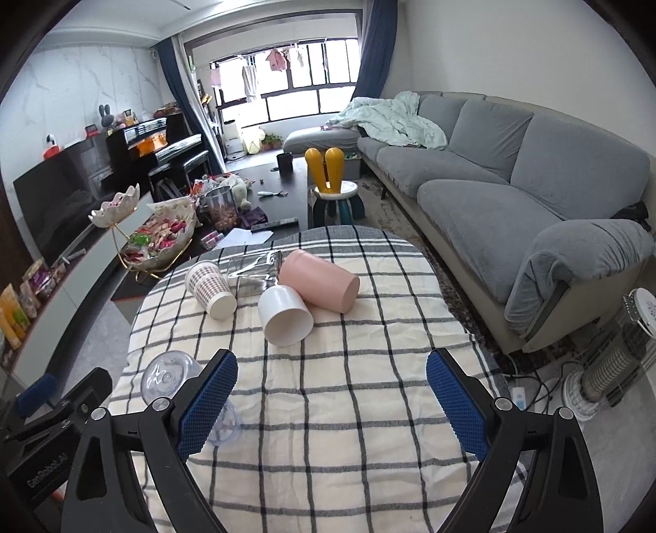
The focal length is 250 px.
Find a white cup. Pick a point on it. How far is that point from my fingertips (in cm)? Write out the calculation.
Where the fingertips would meet: at (334, 351), depth: about 12.9 cm
White cup: at (286, 315), depth: about 31.5 cm
Forward = object depth - fingertip depth = 31.5 - 12.9 = 18.6 cm
Right of the fingertips: about -5.9 cm
Down from the fingertips: about 0.5 cm
Straight-line distance = sqrt(forward^2 + right^2 + down^2) = sqrt(18.6^2 + (-5.9)^2 + 0.5^2) = 19.5 cm
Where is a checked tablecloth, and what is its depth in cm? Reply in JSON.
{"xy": [349, 410], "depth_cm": 26.6}
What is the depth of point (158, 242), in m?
0.641
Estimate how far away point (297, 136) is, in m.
2.308
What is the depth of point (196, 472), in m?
0.203
